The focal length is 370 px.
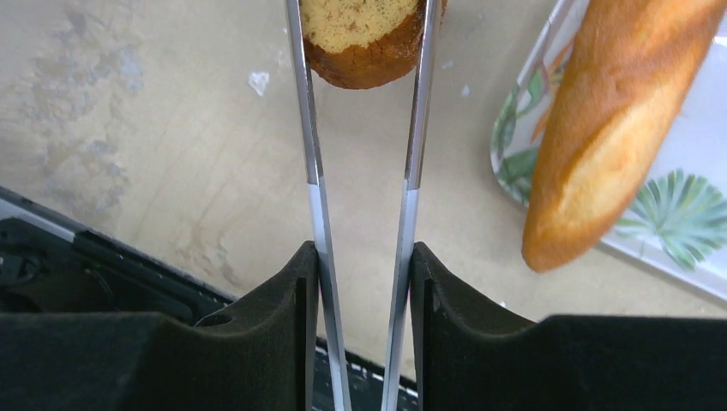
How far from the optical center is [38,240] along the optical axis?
331mm

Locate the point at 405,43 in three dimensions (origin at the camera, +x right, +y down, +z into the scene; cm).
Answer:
(1.2, -5.6, 12.4)

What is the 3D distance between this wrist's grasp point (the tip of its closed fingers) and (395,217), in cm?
13.6

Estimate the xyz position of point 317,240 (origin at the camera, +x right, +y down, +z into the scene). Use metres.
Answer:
(-0.020, 0.011, 0.143)

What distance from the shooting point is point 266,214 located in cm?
30.0

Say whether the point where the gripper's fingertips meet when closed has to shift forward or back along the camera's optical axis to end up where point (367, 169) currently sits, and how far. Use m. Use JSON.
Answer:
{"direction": "forward", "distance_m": 0.129}

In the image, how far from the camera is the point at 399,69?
132mm

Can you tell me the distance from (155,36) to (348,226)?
0.207m

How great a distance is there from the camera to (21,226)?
1.092ft

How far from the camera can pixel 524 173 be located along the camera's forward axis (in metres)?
0.258

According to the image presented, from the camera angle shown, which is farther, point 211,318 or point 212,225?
point 212,225

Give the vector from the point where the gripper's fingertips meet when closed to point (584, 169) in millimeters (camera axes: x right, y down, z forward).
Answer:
(118, -38, 50)

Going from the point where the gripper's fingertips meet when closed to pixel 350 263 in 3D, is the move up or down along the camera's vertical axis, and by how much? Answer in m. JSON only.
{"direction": "down", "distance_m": 0.027}

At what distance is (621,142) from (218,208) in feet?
0.930

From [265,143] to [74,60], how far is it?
172 mm

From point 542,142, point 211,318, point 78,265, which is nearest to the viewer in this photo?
point 211,318

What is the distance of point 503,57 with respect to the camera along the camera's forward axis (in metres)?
0.247

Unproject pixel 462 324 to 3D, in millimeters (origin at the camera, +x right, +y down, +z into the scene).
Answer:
(17, 21, 68)

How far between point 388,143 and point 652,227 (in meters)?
0.192

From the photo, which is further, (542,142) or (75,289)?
(75,289)

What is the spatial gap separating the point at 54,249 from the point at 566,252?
417 millimetres

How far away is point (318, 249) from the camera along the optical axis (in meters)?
0.135

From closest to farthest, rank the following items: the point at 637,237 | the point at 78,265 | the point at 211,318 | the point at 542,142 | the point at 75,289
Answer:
the point at 211,318 → the point at 542,142 → the point at 637,237 → the point at 75,289 → the point at 78,265

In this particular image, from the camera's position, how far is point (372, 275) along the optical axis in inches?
11.76

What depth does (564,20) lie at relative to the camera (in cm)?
23.3

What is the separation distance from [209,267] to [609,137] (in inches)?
12.10
